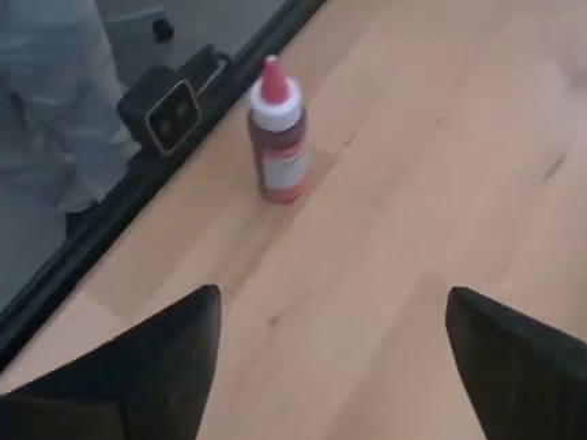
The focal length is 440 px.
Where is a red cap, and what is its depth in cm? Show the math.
Pixel: (274, 81)
Edge pixels: (274, 56), (274, 104)
Size in the image = 104 - 56 = 48 px
True size ≈ 2.4 cm
Distance from the camera = focal length · true size / size in the image = 440 · 2.4 / 48 = 22.0 cm
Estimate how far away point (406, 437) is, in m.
0.26
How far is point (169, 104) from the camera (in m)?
0.30
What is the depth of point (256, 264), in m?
0.30
